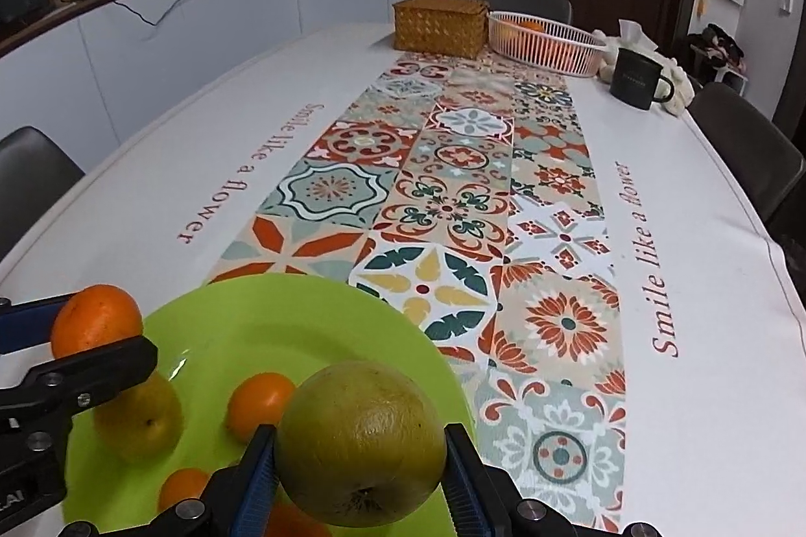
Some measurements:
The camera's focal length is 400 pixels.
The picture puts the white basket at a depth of 51.7 cm.
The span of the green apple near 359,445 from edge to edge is 4.7 cm.
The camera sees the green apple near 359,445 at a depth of 9.6 cm.
